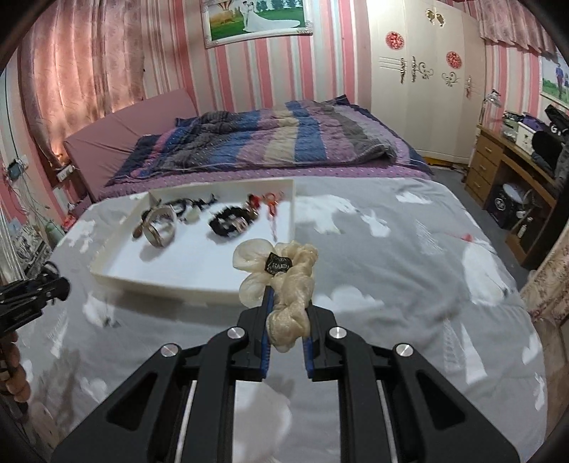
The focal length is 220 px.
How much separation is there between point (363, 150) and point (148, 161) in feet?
4.808

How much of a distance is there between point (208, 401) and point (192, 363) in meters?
0.023

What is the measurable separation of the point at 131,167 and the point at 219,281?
5.206 feet

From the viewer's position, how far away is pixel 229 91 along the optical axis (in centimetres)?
236.1

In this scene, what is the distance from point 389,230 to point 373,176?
2.550ft

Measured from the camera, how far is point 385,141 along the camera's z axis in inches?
39.93

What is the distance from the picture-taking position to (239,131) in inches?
60.73

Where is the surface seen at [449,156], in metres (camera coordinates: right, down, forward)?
(2.053, -0.970, 2.039)

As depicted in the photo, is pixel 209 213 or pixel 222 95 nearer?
pixel 209 213

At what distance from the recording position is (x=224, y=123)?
1.578 m

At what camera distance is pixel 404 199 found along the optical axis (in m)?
0.377

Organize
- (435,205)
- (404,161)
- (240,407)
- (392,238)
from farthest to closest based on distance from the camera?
(404,161)
(435,205)
(392,238)
(240,407)

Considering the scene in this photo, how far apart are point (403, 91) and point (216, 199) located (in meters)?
2.341

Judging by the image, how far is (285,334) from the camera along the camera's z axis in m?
0.082

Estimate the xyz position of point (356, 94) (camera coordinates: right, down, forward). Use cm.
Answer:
(90.4, -177.1, 228.3)

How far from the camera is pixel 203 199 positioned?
0.415 m

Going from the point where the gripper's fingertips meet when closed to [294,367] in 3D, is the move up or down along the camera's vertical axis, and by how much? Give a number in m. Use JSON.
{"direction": "down", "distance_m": 0.096}

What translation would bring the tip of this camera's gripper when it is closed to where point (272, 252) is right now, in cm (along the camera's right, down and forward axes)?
(-0.9, -2.5, 0.8)

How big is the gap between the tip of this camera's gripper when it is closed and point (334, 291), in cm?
14.1

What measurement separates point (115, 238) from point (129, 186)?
114.4 centimetres

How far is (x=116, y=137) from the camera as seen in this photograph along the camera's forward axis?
1289mm

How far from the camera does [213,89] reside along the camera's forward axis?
2341mm

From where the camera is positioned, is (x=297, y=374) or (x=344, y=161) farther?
(x=344, y=161)

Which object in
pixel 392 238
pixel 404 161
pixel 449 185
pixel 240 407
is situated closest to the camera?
pixel 240 407

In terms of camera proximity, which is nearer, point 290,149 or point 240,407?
point 240,407

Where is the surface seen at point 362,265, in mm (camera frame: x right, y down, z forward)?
(103, 42, 277)

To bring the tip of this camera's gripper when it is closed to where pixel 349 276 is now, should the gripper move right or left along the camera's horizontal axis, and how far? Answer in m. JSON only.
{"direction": "right", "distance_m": 0.081}
